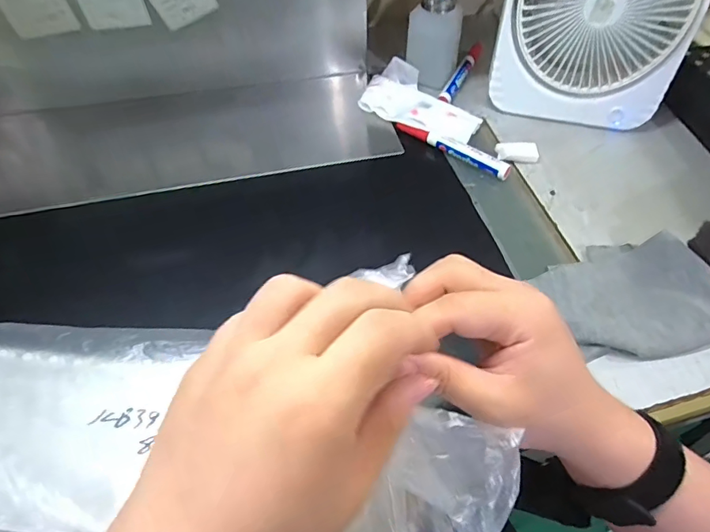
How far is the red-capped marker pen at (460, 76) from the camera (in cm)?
59.1
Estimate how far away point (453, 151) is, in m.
0.498
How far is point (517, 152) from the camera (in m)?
0.507
